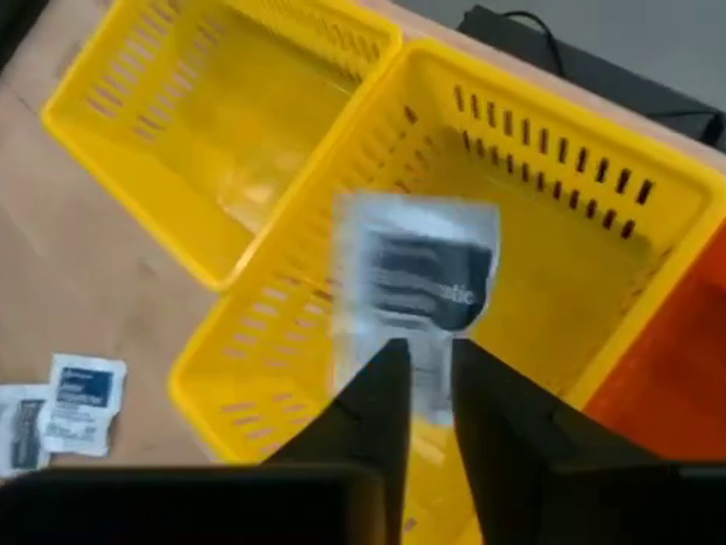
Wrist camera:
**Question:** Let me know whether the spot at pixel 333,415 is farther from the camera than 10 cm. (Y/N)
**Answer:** N

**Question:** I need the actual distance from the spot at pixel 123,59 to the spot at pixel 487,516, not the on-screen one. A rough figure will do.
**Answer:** About 26 cm

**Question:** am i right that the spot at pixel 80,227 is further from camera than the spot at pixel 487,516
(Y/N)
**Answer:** Y

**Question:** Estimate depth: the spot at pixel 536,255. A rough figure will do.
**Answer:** About 18 cm

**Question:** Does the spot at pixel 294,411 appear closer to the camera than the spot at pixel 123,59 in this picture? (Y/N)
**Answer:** Y

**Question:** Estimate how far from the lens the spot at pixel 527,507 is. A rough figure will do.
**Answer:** About 7 cm

